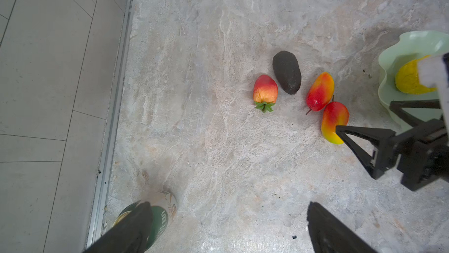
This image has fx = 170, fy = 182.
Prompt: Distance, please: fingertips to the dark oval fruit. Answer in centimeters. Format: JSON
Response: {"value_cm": 31.0}

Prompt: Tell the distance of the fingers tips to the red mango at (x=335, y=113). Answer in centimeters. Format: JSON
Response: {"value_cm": 32.2}

